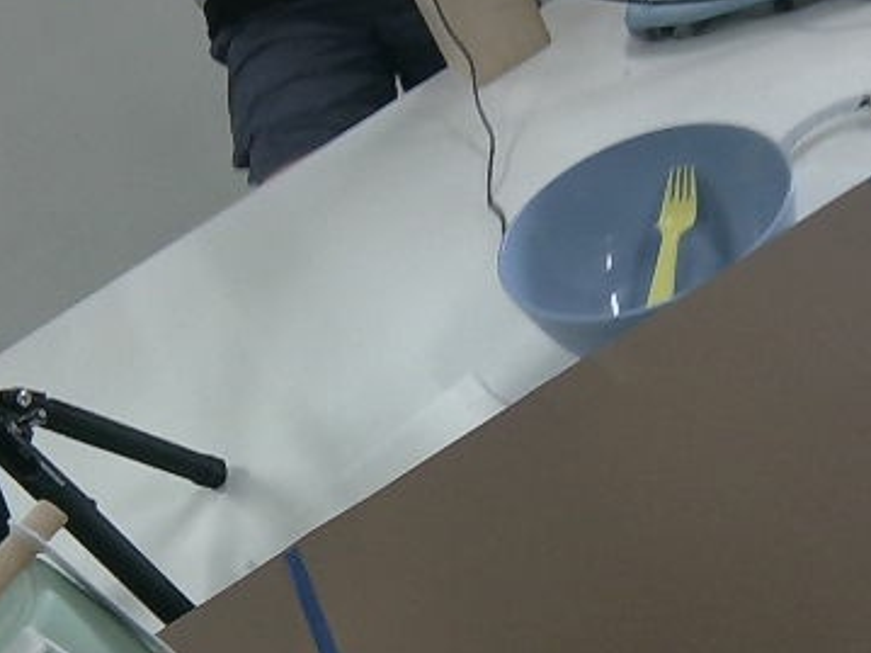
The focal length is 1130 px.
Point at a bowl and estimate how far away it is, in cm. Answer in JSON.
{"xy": [581, 248], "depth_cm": 78.1}
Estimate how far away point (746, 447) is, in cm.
54.5
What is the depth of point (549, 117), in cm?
105.4
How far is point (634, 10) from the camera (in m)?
1.068
